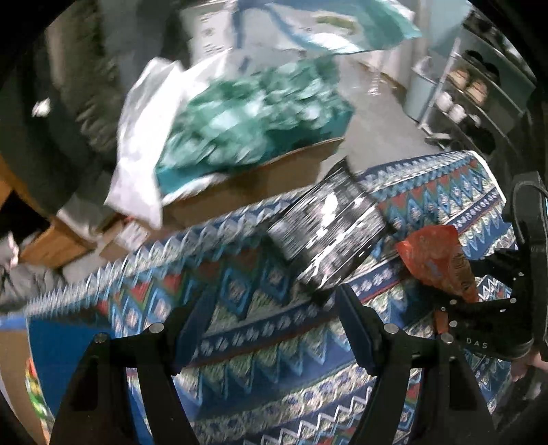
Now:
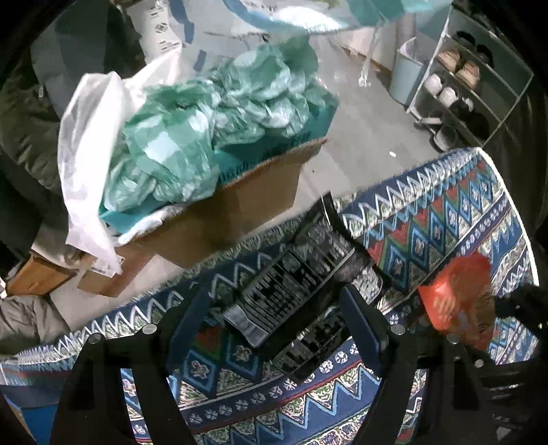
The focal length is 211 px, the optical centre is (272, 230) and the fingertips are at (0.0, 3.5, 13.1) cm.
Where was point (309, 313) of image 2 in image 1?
[331, 236]
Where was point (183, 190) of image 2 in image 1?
[238, 153]
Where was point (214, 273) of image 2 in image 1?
[260, 208]
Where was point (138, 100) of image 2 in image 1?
[193, 88]
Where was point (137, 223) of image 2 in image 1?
[185, 184]
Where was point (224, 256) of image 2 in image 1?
[267, 201]
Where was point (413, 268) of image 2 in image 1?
[410, 228]
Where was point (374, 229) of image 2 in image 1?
[378, 192]
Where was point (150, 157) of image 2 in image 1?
[213, 127]
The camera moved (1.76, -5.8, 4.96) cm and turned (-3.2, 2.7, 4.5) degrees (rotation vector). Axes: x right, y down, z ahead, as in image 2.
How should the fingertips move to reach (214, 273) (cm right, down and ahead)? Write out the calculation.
In image 1: (260, 208)
Lens distortion: small
With the camera's turn undone = (260, 208) rotated by (3.2, -2.7, -4.5) degrees = (248, 197)
Disparity in y = 197 - 273 = -76 px
Pixels from centre = 197 - 230 = -33 px
Depth = (focal length × move down - pixels from centre × move ahead) / disparity = (211 × (-5.8) - (-33) × 4.96) / (-76) = (-1223.8 - (-163.68)) / (-76) = -1060.12 / (-76) = 13.9 cm
Right of the camera ≈ -4.0 cm
Down from the camera ≈ 3.0 cm
Offset = (right, down, depth) - fingertips = (-4.0, 3.0, 13.9) - (0.0, 3.5, 13.1) = (-4.0, -0.5, 0.8) cm
Between the fingers? maybe
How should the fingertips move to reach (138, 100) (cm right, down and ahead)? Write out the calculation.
In image 1: (193, 88)
Lens distortion: too large to triangulate
Depth ≈ 17.7 cm
Right of the camera ≈ -16.1 cm
Down from the camera ≈ -15.5 cm
Offset = (right, down, depth) - fingertips = (-16.1, -15.5, 17.7) - (0.0, 3.5, 13.1) = (-16.1, -19.0, 4.6) cm
Between the fingers? no
